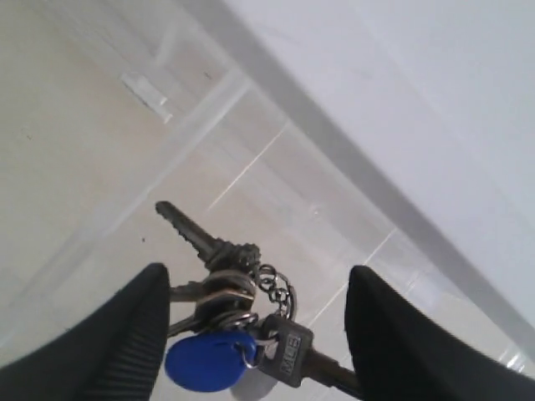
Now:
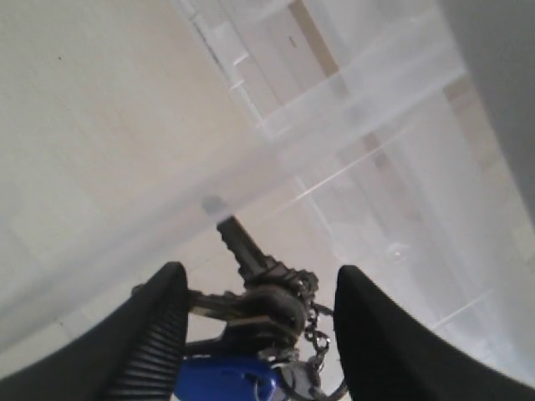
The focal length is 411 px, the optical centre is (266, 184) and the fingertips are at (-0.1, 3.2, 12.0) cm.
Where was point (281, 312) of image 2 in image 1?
[238, 282]
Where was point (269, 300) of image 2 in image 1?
[227, 275]
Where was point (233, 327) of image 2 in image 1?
[202, 304]
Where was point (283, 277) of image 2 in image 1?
[232, 253]
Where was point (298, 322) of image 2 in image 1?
[252, 287]
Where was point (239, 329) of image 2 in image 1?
[208, 305]
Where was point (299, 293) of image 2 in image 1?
[248, 263]
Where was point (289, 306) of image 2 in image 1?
[243, 276]
